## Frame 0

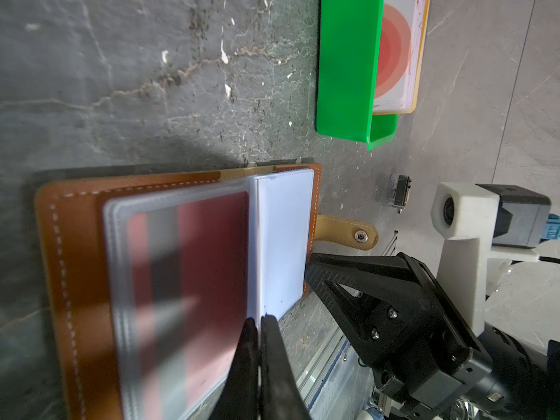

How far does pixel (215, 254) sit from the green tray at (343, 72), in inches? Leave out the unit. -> 5.1
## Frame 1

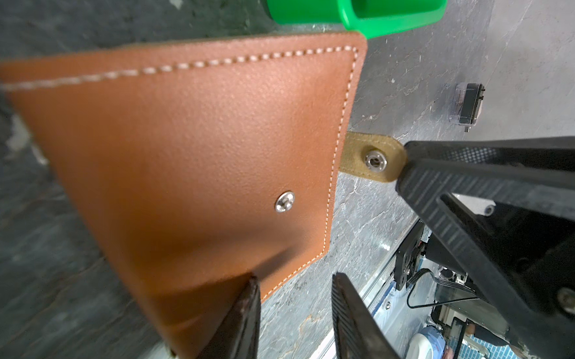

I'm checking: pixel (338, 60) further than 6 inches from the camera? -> No
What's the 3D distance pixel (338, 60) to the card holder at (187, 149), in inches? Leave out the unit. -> 1.9
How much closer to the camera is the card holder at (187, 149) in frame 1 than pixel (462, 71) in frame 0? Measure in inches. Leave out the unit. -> 21.1
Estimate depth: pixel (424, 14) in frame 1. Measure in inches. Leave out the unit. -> 3.5
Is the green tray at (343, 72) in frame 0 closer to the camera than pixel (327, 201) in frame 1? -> No
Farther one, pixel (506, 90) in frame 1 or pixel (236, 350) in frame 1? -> pixel (506, 90) in frame 1
